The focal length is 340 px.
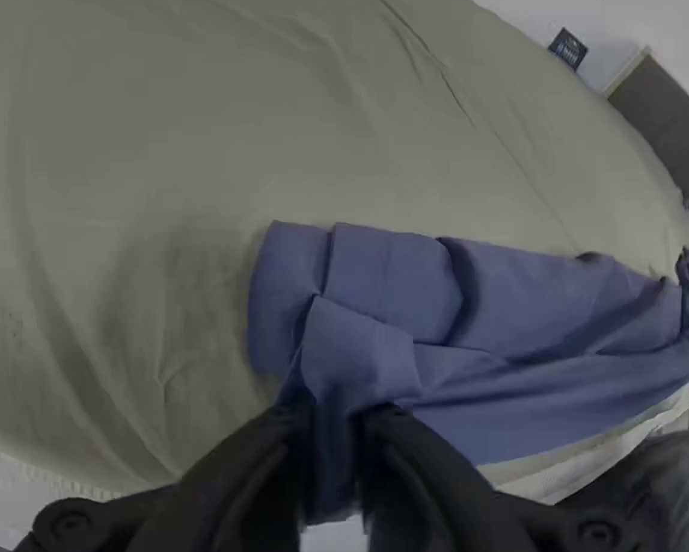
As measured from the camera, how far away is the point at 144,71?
0.149m

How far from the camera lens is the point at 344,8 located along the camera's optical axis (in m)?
0.283

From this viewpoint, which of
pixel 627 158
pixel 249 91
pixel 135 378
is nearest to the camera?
pixel 135 378

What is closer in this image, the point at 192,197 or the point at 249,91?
the point at 192,197

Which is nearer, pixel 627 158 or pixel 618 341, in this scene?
pixel 618 341

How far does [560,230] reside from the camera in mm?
250

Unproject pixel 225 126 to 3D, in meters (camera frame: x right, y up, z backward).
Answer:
(-0.061, 0.076, -0.156)

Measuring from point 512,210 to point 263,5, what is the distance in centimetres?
26.7

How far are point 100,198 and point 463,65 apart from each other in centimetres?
38.9

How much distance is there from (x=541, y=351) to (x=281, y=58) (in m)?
0.251

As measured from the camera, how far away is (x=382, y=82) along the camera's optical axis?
230 millimetres

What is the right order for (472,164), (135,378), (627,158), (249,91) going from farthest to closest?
(627,158), (472,164), (249,91), (135,378)

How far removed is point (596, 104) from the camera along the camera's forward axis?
2.484 feet

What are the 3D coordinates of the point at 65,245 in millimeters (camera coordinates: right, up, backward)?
(-111, 10, -106)

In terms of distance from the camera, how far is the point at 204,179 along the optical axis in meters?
0.141

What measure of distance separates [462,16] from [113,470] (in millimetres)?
784

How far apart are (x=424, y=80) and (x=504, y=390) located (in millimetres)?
253

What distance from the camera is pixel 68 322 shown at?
9.9cm

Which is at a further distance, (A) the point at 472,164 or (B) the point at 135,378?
(A) the point at 472,164

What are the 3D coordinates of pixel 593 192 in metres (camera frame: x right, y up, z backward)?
(0.309, 0.098, -0.341)

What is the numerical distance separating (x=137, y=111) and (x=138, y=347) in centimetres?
11.8

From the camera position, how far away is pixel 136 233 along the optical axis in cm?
12.0

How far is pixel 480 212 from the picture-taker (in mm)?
209
